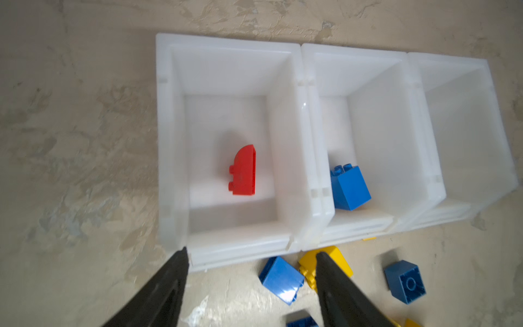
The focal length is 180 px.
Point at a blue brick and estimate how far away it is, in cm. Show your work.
Pixel: (402, 273)
Edge pixels: (389, 287), (420, 277)
Span in pixels = √((420 − 389)² + (287 − 277)²) = 33 px
Real span ≈ 3.9 cm
Distance = focal length × real span ÷ span in pixels = 180 × 3.9 ÷ 33 = 21.3 cm
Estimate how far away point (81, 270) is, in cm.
17.4
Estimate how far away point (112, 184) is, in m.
0.189
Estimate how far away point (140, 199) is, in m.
0.192
